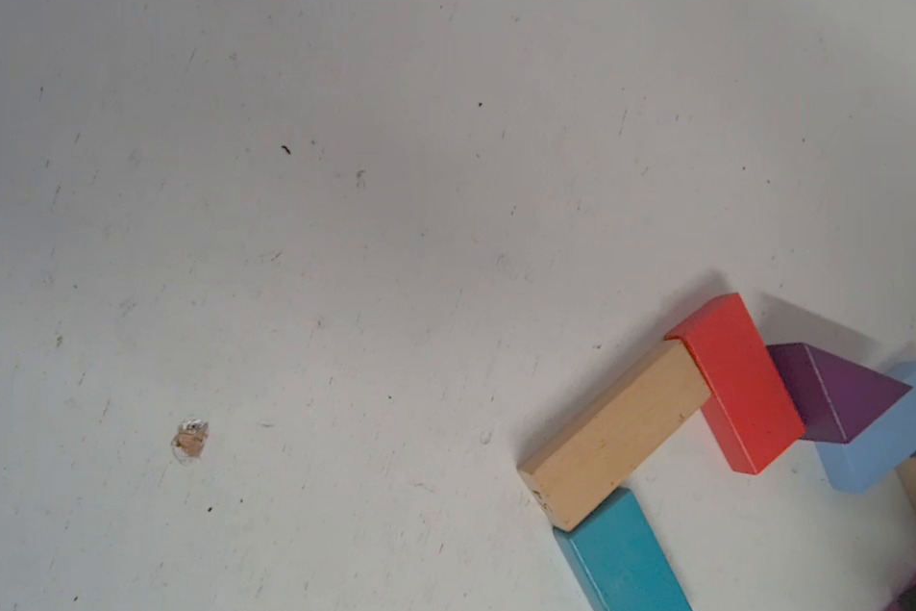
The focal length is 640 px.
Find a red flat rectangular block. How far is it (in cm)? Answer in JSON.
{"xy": [742, 385], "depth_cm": 24.9}
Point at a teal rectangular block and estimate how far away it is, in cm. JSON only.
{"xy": [631, 587], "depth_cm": 23.2}
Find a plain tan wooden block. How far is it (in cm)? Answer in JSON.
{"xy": [613, 435], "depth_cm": 23.3}
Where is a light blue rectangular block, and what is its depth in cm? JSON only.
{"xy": [884, 430], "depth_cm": 27.1}
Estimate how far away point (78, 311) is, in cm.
19.4
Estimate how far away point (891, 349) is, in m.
0.298
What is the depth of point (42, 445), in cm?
18.9
